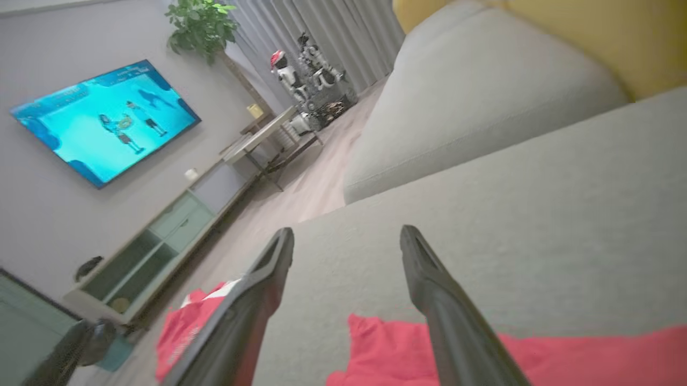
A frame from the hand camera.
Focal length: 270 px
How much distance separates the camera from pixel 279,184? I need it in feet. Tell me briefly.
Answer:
I'd estimate 8.1 feet.
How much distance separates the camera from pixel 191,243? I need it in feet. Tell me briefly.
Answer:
I'd estimate 7.0 feet.
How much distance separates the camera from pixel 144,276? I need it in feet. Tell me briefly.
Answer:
I'd estimate 6.3 feet.
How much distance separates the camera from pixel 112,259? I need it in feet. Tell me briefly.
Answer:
I'd estimate 5.8 feet.
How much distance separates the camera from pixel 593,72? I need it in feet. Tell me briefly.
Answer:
I'd estimate 1.4 feet.
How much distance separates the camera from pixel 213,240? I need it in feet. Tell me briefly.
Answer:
I'd estimate 8.1 feet.
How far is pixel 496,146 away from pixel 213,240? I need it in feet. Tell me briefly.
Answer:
8.2 feet or so.
